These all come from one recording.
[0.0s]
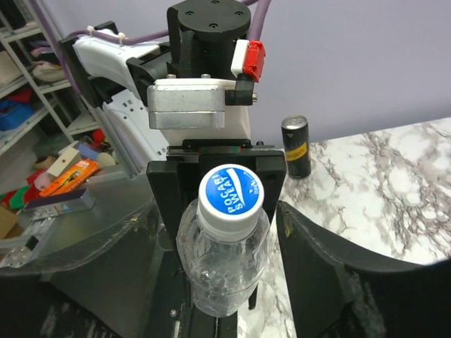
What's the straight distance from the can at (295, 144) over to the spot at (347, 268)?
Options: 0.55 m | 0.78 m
0.55 m
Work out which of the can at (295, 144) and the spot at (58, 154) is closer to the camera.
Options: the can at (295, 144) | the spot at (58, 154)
the can at (295, 144)
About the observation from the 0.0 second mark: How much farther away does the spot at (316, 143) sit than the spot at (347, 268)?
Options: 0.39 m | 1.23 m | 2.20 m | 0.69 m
0.69 m
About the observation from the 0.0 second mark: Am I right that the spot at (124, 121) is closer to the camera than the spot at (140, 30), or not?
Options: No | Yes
Yes
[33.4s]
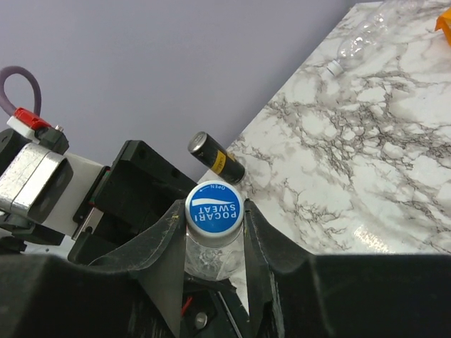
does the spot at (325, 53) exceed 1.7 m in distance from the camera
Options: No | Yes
No
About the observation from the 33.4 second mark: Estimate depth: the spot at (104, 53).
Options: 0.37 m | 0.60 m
0.60 m
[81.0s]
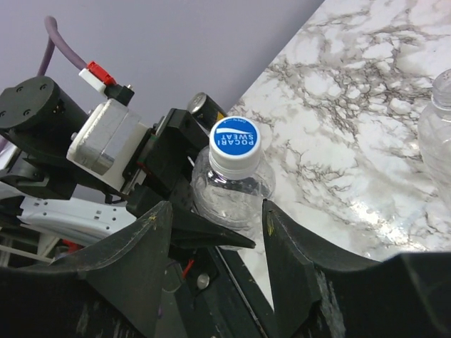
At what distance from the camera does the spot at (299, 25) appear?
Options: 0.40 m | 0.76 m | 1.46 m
0.76 m
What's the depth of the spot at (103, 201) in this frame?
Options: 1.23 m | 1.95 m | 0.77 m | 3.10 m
0.77 m
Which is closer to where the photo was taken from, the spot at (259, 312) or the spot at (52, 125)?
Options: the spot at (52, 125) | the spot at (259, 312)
the spot at (52, 125)
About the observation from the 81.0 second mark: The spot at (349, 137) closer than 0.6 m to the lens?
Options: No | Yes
Yes
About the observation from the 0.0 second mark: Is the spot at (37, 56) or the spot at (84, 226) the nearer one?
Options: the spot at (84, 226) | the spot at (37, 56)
the spot at (84, 226)
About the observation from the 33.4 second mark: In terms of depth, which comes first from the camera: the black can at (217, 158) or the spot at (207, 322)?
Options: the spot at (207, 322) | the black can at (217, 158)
the spot at (207, 322)
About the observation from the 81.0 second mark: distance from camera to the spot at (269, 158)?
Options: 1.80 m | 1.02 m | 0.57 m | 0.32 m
0.57 m
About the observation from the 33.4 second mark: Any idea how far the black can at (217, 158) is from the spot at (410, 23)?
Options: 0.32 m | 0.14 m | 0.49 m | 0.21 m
0.49 m
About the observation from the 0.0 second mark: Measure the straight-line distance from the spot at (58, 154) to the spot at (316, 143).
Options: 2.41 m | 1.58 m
2.41 m
